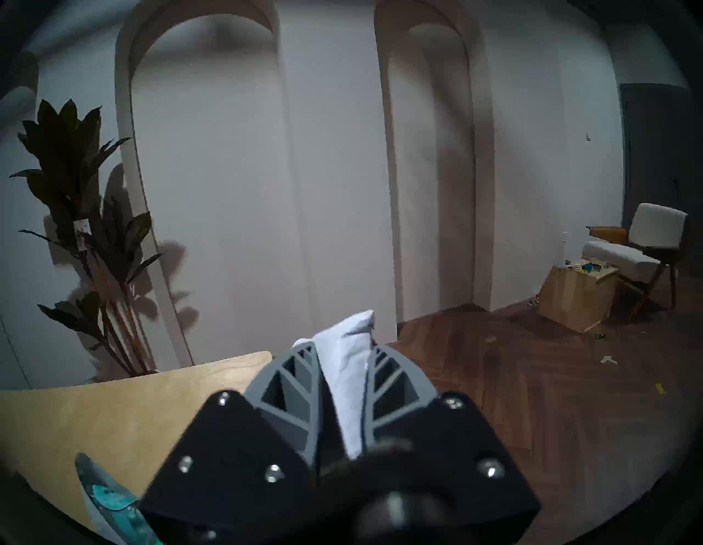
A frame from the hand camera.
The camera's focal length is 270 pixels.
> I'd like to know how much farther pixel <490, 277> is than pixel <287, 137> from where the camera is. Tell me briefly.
0.50 m, approximately.
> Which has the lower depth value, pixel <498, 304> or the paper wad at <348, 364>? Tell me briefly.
I'd say the paper wad at <348, 364>.
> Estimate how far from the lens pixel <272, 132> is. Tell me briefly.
Its depth is about 1.38 m.
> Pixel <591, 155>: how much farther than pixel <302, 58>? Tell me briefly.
Looks like 1.14 m.
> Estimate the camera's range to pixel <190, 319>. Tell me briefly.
Estimated at 1.49 m.
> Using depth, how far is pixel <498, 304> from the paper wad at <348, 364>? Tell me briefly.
Somewhere around 2.21 m.
